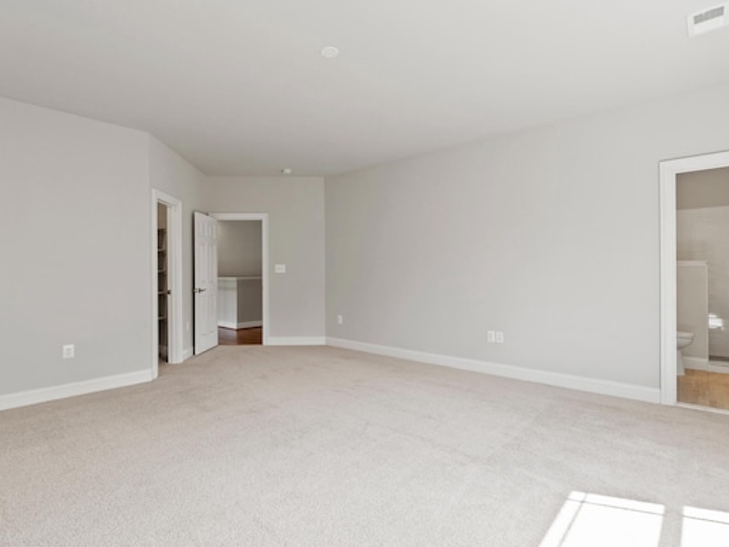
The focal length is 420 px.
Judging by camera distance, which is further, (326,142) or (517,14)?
(326,142)

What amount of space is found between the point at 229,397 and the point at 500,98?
350cm

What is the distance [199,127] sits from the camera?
13.7 ft

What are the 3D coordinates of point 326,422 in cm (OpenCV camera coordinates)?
(-29, 111, 308)

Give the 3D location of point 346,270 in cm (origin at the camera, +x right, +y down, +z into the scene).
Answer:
(-28, -4, 625)

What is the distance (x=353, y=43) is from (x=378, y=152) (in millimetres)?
2537

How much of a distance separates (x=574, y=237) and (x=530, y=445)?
2209 millimetres

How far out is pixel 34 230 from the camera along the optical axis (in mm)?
3602

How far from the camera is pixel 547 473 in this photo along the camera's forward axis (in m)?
2.34

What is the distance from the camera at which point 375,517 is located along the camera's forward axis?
1.87 m

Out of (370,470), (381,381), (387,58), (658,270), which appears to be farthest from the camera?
(381,381)

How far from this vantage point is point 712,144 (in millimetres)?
3437

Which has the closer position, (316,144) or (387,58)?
(387,58)

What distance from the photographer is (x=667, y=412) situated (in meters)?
3.38

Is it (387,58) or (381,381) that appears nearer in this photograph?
(387,58)

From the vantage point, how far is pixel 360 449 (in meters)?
2.61

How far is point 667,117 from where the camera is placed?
363 centimetres

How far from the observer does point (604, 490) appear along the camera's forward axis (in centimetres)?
216

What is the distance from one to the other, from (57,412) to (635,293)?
16.3 ft

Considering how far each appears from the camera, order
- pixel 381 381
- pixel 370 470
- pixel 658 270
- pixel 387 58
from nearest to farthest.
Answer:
pixel 370 470 → pixel 387 58 → pixel 658 270 → pixel 381 381

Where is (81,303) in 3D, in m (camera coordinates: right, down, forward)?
(-2.68, 0.29, 3.89)

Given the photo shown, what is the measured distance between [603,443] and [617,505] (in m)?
0.82

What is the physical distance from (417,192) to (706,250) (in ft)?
11.3
